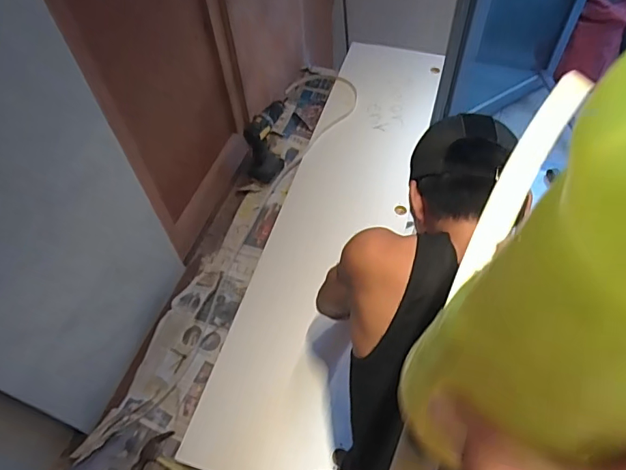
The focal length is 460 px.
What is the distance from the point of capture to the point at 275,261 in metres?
1.184

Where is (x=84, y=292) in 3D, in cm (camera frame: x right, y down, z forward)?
(-44.0, 11.0, 89.3)

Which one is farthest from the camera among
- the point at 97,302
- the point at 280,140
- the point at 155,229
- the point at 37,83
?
the point at 280,140

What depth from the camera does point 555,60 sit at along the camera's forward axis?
2280 millimetres

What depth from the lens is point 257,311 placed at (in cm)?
111.4

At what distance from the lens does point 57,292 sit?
831 mm

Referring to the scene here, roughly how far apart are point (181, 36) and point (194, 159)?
286mm

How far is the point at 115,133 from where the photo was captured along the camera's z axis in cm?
89.4

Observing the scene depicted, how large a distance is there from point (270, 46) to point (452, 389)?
1.270 meters

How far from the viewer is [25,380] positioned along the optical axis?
2.686 feet

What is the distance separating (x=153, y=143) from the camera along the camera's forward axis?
1.015 metres

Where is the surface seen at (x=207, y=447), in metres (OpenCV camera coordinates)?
(-0.220, 0.440, 0.962)

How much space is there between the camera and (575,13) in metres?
2.120

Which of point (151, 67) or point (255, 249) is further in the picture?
point (255, 249)

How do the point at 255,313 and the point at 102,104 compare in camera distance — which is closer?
the point at 102,104

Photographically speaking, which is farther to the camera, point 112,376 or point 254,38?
point 254,38

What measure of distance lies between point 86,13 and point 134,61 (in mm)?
150

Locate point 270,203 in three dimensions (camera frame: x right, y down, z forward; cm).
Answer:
(-11.7, -8.7, 128.1)

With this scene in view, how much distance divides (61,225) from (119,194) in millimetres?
140

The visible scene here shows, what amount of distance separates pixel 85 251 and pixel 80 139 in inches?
8.28

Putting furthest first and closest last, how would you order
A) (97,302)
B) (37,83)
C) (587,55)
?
(587,55), (97,302), (37,83)

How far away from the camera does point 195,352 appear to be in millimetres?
1064

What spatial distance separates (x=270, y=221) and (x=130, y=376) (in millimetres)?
507
